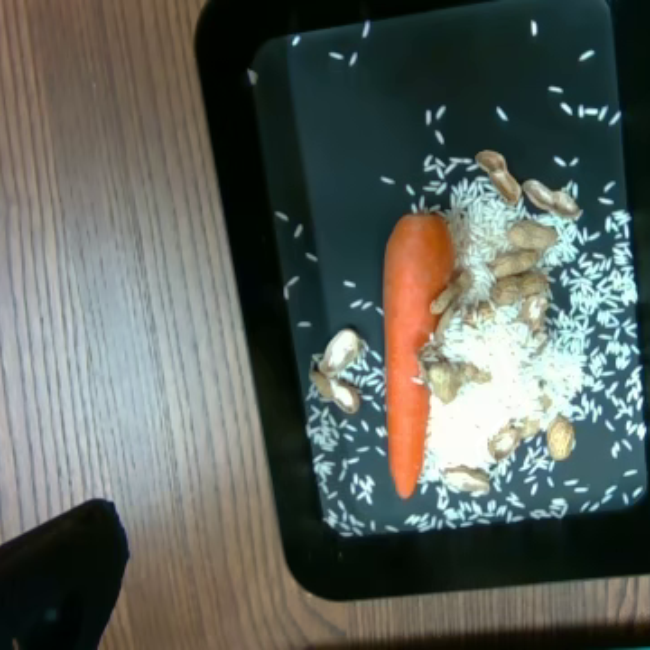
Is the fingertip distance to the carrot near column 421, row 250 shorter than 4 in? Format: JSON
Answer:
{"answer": false}
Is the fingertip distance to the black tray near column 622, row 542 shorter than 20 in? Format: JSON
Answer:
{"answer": true}
